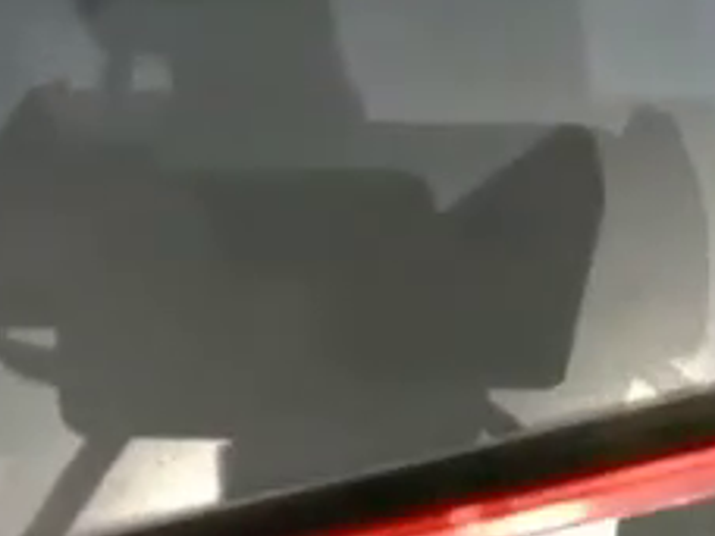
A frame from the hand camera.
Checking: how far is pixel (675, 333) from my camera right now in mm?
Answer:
~176 mm.
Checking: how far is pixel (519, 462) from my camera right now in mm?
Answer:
~176 mm.
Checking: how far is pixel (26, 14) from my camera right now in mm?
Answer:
~168 mm.
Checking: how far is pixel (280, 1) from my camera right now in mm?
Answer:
~170 mm.
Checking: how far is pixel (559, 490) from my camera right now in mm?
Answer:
~176 mm.
